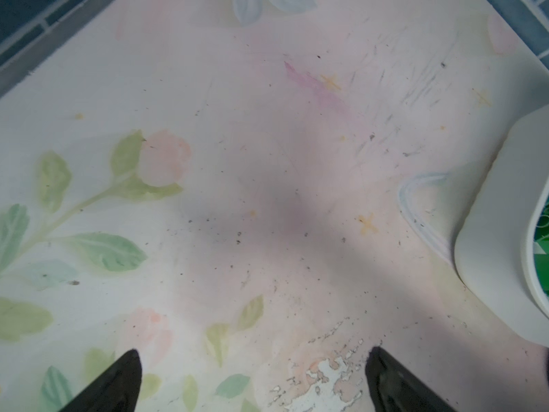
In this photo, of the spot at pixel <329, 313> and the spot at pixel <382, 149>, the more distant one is the spot at pixel <382, 149>.
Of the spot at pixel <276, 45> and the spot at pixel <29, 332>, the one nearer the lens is the spot at pixel <29, 332>.
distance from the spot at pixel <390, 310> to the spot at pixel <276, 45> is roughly 26.4 centimetres
